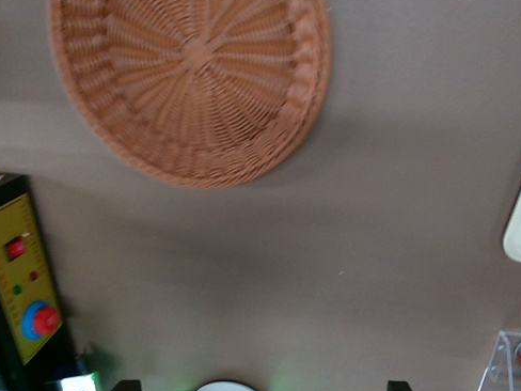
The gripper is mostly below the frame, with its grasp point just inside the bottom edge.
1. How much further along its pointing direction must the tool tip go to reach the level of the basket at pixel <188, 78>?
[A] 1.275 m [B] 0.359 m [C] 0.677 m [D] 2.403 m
B
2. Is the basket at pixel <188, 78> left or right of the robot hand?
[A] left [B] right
A
